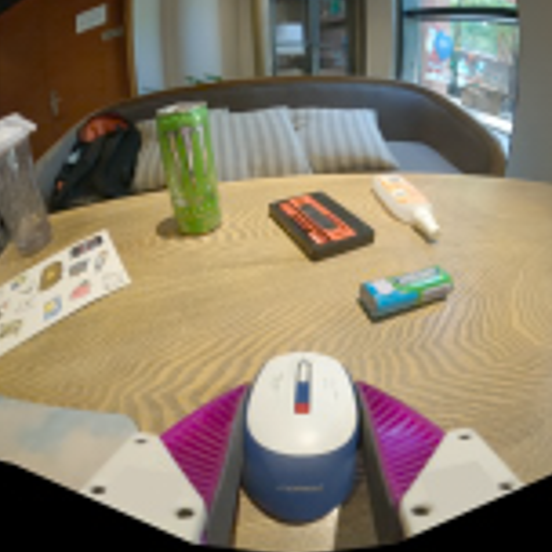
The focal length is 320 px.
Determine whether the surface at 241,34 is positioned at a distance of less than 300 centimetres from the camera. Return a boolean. True
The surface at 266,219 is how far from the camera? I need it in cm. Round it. 39 centimetres
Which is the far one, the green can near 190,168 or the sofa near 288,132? The sofa
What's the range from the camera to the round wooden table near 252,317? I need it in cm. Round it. 27 centimetres
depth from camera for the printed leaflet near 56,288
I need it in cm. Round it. 31 centimetres
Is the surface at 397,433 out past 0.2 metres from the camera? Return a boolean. False
